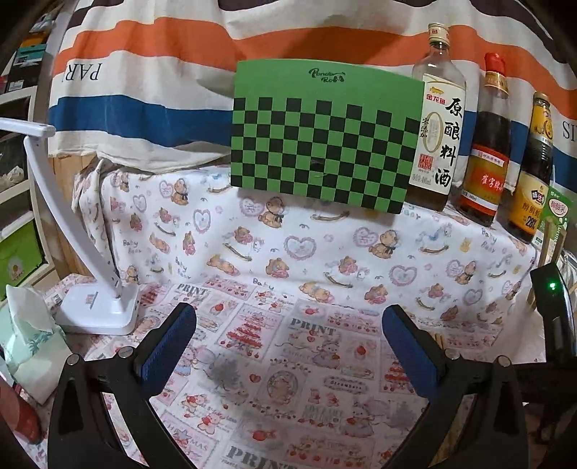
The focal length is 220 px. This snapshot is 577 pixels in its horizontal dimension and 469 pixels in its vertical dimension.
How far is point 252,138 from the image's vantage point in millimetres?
191

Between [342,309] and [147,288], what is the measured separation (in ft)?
0.977

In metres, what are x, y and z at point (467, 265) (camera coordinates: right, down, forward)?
(0.231, 0.032, 0.213)

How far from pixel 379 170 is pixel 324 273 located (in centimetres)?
13.9

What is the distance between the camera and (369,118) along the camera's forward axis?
0.159m

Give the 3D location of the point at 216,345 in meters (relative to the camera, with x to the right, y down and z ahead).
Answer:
(-0.074, 0.109, 0.205)

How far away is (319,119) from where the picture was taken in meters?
0.170

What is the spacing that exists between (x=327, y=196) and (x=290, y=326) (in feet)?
0.495

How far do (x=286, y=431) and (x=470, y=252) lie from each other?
278 mm

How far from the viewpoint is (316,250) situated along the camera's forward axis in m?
0.253

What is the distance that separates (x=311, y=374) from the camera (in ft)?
0.613

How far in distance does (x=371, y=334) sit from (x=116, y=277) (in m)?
0.317

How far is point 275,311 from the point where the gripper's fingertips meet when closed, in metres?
0.144

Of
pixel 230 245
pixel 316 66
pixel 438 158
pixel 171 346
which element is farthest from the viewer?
pixel 230 245

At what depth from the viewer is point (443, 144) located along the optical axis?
0.189 meters

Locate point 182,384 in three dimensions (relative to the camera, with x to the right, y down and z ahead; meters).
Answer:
(-0.096, 0.132, 0.155)

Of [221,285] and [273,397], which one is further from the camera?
[221,285]

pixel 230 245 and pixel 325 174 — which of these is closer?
pixel 325 174

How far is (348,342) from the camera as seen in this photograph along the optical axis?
22.6cm

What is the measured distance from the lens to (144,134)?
9.40 inches

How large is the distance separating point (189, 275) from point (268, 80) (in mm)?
273

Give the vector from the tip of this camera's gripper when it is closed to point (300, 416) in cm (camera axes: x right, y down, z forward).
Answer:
(1.2, 11.5, 1.5)

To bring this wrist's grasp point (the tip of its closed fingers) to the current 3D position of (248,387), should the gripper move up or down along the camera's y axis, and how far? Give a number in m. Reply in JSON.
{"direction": "down", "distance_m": 0.098}

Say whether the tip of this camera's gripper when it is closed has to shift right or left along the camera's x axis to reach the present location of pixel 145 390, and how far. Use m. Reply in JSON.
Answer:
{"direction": "left", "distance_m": 0.050}

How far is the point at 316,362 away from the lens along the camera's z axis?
201 mm

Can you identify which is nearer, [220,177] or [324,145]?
[324,145]

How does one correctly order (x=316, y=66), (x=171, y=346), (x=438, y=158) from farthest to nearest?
(x=438, y=158) > (x=316, y=66) > (x=171, y=346)
